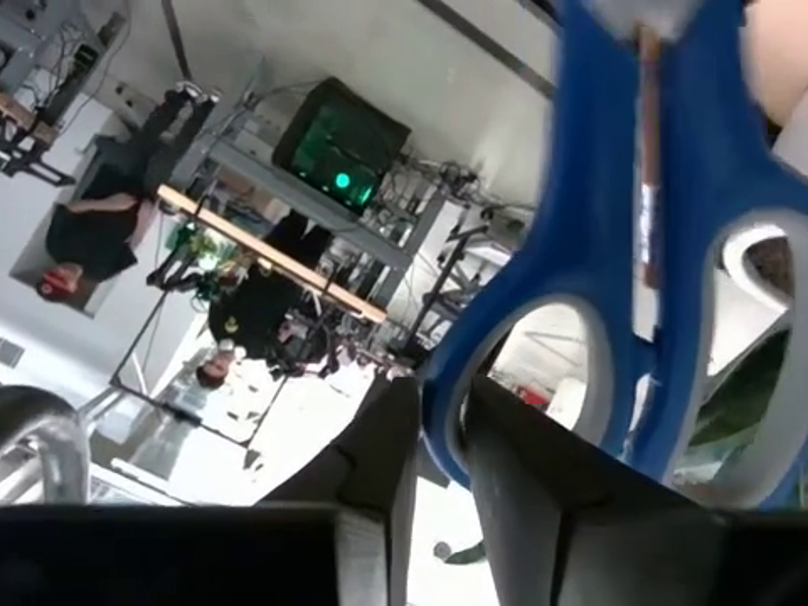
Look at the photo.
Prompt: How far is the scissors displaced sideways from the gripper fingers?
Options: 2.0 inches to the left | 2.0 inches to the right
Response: 2.0 inches to the right

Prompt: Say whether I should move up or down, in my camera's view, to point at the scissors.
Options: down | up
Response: up

